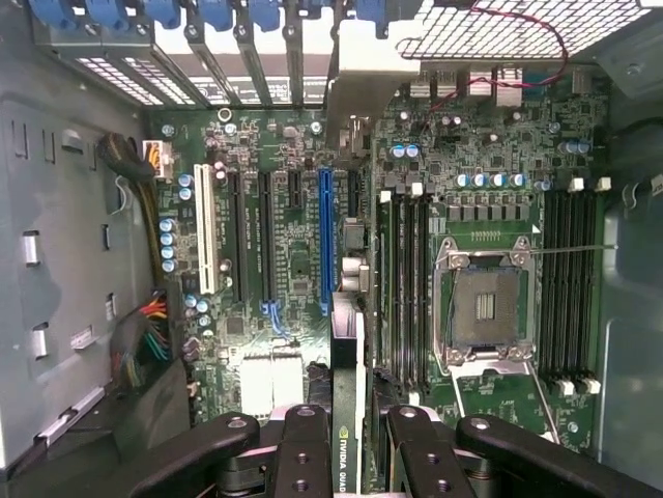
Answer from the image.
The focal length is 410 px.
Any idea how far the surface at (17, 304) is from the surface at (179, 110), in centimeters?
16.8 cm.
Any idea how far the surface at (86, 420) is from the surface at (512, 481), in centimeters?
18.0 cm.
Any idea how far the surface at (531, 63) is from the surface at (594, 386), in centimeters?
22.8 cm.
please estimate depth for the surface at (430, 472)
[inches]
3.1 in.
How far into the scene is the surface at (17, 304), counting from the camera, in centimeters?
15.3 cm.
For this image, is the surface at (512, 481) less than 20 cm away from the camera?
Yes.
